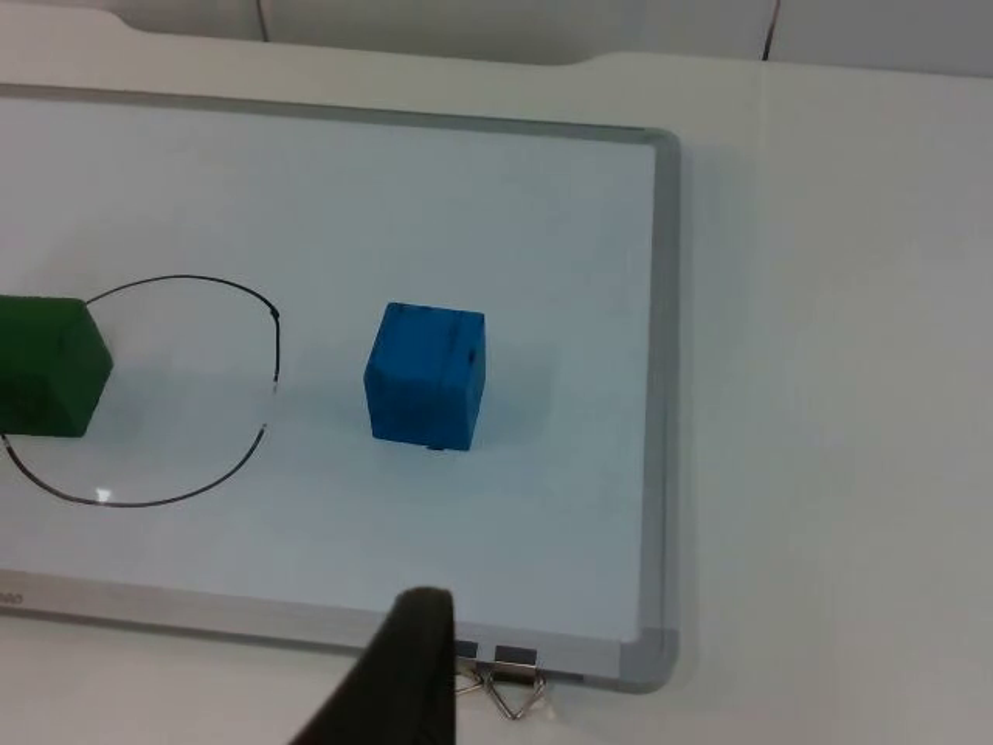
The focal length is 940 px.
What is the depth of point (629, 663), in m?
0.395
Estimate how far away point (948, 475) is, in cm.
46.2
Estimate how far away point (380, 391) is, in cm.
44.0
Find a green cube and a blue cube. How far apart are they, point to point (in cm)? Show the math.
Green cube: pixel (56, 363), depth: about 43.7 cm
Blue cube: pixel (425, 371), depth: about 43.2 cm
Offset across the image: about 16.9 cm
Depth offset = 43.7 - 43.2 = 0.5 cm
Straight-line distance = sqrt(offset across the image^2 + depth offset^2) = sqrt(16.9^2 + 0.5^2) = 16.9 cm
